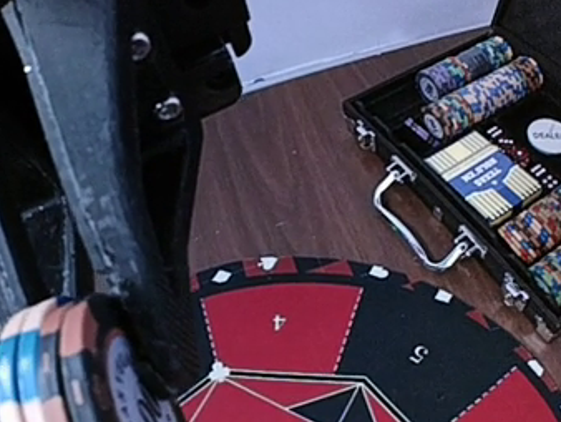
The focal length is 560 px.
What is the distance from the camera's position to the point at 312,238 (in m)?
0.495

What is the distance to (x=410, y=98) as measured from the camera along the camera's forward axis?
563mm

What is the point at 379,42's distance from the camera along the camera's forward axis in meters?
0.706

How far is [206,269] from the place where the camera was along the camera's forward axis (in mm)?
490

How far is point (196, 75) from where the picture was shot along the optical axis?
13.8cm

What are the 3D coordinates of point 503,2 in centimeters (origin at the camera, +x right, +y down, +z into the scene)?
(24.8, -22.9, 56.3)

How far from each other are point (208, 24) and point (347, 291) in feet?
1.141

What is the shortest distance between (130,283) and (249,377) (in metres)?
0.358

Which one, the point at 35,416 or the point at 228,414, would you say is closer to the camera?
the point at 35,416

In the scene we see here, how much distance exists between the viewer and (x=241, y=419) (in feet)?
1.312

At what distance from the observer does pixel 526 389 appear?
37.6cm

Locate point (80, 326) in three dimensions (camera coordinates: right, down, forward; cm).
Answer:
(-2.5, 1.4, 6.7)

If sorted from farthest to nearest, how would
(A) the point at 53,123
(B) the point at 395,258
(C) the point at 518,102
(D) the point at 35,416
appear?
(C) the point at 518,102 > (B) the point at 395,258 > (A) the point at 53,123 > (D) the point at 35,416

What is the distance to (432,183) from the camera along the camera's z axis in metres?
0.470

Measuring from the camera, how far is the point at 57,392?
60 mm

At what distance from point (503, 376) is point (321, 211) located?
217 millimetres

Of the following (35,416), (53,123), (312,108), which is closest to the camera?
(35,416)

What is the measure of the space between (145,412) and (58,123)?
0.154 ft

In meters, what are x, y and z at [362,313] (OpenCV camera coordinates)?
(0.065, 0.080, 0.439)

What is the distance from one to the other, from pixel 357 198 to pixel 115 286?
0.443m

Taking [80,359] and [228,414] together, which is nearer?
[80,359]

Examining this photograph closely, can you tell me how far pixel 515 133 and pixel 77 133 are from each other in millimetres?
514

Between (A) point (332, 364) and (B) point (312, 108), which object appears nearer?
(A) point (332, 364)
